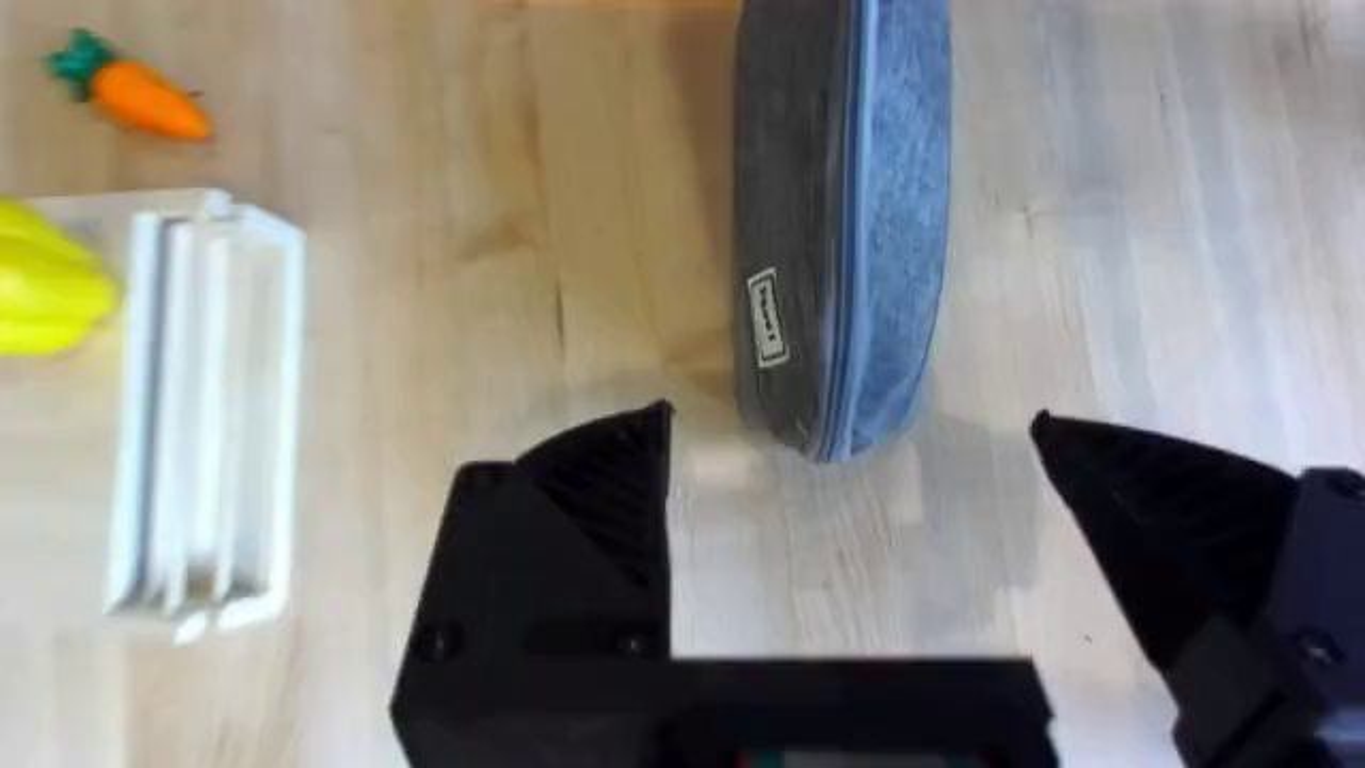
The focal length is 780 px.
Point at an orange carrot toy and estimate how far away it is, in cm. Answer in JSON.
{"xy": [111, 82], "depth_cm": 34.4}
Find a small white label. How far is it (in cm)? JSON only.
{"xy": [771, 342], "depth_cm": 27.9}
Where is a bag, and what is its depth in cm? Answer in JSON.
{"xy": [845, 65], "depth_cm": 22.7}
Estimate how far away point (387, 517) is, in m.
0.363
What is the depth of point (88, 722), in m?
0.376
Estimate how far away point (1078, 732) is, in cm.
32.1
